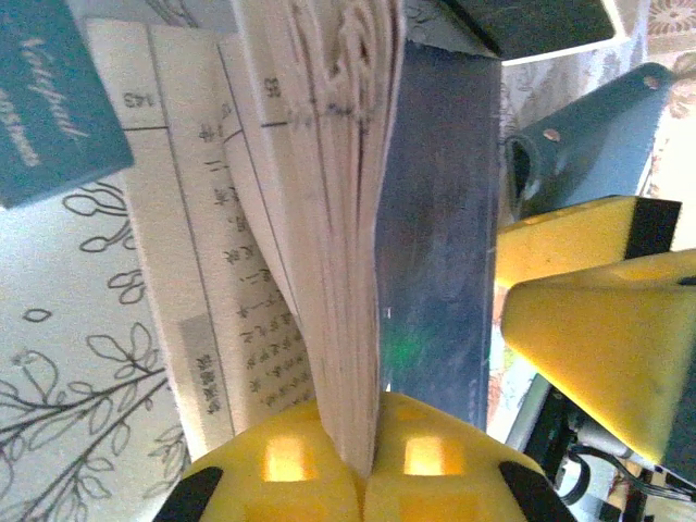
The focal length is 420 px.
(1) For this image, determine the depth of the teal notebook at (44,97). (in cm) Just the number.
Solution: 5.7
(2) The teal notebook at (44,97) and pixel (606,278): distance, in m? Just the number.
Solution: 0.105
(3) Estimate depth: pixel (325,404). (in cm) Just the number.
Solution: 7.3
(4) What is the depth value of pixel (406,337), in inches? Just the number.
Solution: 4.8
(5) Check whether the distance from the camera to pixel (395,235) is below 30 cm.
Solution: Yes.
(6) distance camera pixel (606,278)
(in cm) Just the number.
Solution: 8.9
